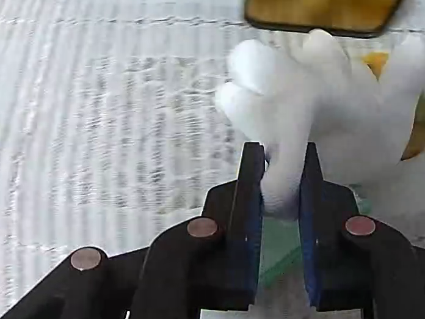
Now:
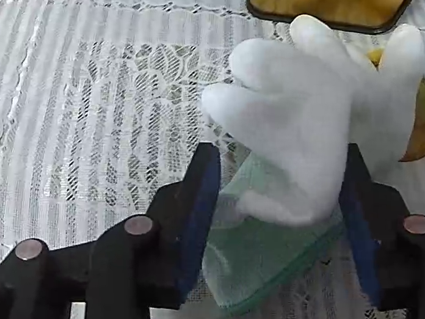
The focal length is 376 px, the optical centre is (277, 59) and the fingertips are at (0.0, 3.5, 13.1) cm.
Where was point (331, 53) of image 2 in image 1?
[320, 62]
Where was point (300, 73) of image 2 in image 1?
[293, 81]
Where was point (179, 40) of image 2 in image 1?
[182, 52]
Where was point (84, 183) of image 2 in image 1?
[97, 187]
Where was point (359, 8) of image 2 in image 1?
[352, 14]
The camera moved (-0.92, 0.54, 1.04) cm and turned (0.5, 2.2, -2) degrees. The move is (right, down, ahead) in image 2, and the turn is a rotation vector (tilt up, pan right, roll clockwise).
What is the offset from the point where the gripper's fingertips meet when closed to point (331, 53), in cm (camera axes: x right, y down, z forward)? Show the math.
In image 1: (320, 62)
Lens distortion: small
With the camera's turn undone = (320, 62) rotated by (-0.5, -2.2, 2) degrees = (305, 67)
Disparity in x = 305 - 331 = -26 px
Pixels from centre = 305 - 277 = 28 px
Depth = (focal length * move right - pixels from centre * move ahead) / disparity = (376 * (-0.92) - 28 * 1.04) / (-26) = (-345.92 - 29.12) / (-26) = -375.04 / (-26) = 14.4 cm
Right of the camera = (x - centre x) * depth / focal length = (331 - 277) * 14.4 / 376 = 2.1 cm
Down from the camera = (y - centre y) * depth / focal length = (53 - 59) * 14.4 / 376 = -0.2 cm
Offset = (right, down, depth) - fingertips = (2.1, -0.2, 14.4) - (0.0, 3.5, 13.1) = (2.1, -3.7, 1.3) cm
Is that point where the fingertips would close? no
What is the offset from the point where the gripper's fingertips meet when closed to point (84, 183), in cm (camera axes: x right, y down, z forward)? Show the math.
In image 1: (97, 187)
Lens distortion: large, but it has little effect on this depth
With the camera's turn undone = (97, 187) rotated by (-0.5, -2.2, 2) degrees = (74, 186)
Disparity in x = 74 - 84 = -10 px
Pixels from centre = 74 - 277 = -203 px
Depth = (focal length * move right - pixels from centre * move ahead) / disparity = (376 * (-0.92) - (-203) * 1.04) / (-10) = (-345.92 - (-211.12)) / (-10) = -134.8 / (-10) = 13.5 cm
Right of the camera ≈ -8.0 cm
Down from the camera ≈ 5.1 cm
Offset = (right, down, depth) - fingertips = (-8.0, 5.1, 13.5) - (0.0, 3.5, 13.1) = (-8.0, 1.6, 0.4) cm
Is that point where the fingertips would close? no
